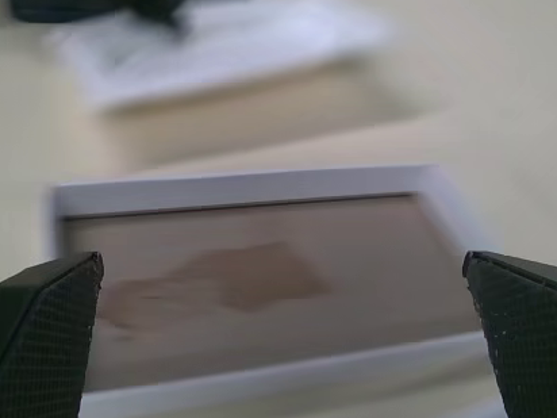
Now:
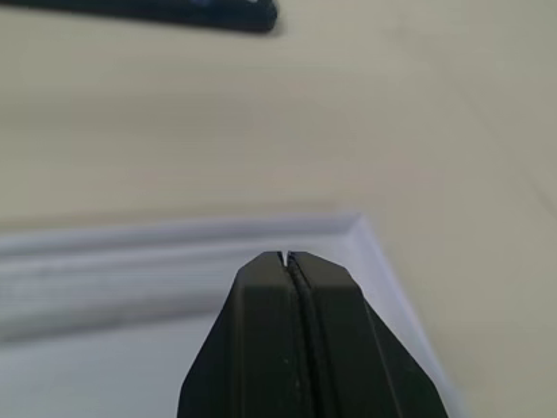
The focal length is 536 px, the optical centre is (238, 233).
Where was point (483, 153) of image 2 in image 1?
[408, 92]
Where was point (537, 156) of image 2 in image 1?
[453, 92]
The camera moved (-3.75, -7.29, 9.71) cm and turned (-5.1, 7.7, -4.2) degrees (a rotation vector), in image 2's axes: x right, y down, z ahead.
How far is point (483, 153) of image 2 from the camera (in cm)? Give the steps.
Match in image 1: (408, 92)
Lens distortion: small
Corrected for the turn = (408, 92) rotated by (5.1, -7.7, 4.2) degrees = (346, 56)
Parallax in x = 346 - 483 = -137 px
Pixels from centre = 346 - 238 = 108 px
Depth = (focal length * move right - pixels from centre * move ahead) / parallax = (536 * (-3.75) - 108 * 9.71) / (-137) = (-2010 - 1048.68) / (-137) = -3058.68 / (-137) = 22.3 cm
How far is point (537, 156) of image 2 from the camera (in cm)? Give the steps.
Match in image 1: (453, 92)
Lens distortion: small
Corrected for the turn = (453, 92) rotated by (5.1, -7.7, 4.2) degrees = (389, 61)
Parallax in x = 389 - 537 = -148 px
Pixels from centre = 389 - 238 = 151 px
Depth = (focal length * move right - pixels from centre * move ahead) / parallax = (536 * (-3.75) - 151 * 9.71) / (-148) = (-2010 - 1466.21) / (-148) = -3476.21 / (-148) = 23.5 cm
